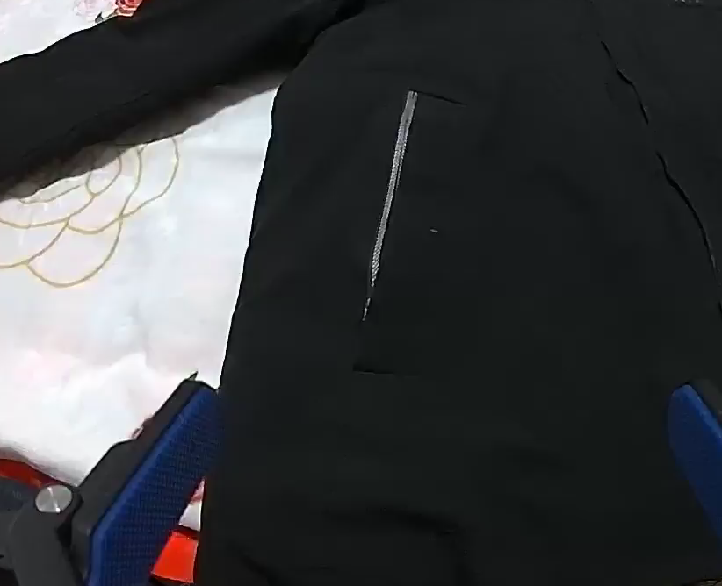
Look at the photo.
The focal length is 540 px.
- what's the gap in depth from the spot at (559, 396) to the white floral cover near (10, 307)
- Approximately 82 mm.
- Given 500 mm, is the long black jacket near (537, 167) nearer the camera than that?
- Yes.
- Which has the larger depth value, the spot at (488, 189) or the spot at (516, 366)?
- The spot at (488, 189).
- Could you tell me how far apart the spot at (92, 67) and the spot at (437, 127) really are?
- Approximately 293 mm.
